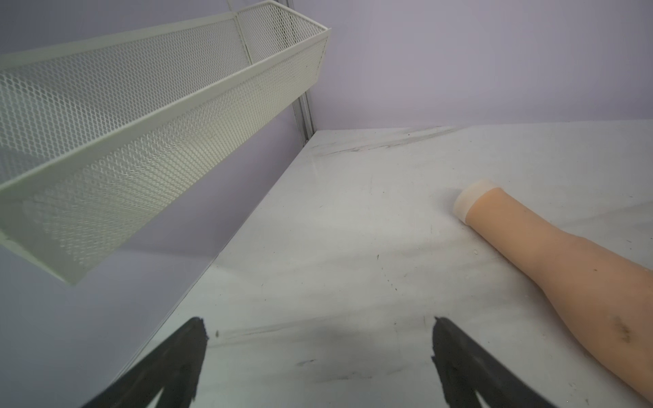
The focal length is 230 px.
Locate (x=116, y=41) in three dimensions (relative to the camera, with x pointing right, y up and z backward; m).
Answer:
(-0.184, 0.135, -0.206)

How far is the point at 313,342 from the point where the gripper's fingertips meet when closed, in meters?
0.127

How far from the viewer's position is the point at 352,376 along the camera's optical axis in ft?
0.585

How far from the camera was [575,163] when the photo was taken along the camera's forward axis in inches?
11.56

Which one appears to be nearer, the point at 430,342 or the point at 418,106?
the point at 430,342

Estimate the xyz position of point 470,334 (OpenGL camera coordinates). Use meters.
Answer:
(0.119, -0.100, -0.182)

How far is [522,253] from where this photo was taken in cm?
19.7

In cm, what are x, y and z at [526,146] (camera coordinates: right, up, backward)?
(30.5, 7.6, -34.0)

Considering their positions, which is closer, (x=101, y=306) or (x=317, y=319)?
(x=317, y=319)

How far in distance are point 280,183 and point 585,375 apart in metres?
0.389

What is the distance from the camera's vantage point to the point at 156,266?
0.941 feet

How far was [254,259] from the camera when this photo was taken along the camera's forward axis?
29.2 centimetres

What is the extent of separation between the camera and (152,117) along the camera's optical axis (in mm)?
119

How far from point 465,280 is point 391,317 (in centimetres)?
7.9

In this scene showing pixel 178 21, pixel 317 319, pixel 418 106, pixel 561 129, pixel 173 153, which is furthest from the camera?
pixel 418 106

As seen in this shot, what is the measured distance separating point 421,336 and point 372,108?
0.436 m

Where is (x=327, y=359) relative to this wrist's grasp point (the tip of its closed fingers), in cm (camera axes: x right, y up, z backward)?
(0.5, -7.3, -9.5)

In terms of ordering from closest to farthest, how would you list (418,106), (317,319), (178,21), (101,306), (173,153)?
(173,153)
(317,319)
(101,306)
(178,21)
(418,106)

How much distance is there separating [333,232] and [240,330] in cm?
14.3

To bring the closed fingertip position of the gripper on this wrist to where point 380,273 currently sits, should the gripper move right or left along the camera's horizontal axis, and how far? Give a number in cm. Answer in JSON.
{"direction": "right", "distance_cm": 6.2}

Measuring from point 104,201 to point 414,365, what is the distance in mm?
224

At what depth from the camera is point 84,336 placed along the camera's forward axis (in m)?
0.229

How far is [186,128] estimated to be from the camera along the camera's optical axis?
0.146 meters

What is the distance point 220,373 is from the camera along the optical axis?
0.660ft

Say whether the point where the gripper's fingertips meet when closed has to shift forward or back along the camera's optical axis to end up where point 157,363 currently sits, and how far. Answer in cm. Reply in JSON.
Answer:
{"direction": "back", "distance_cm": 2.7}

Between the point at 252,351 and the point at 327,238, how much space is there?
137mm

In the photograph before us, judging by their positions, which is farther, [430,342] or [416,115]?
[416,115]
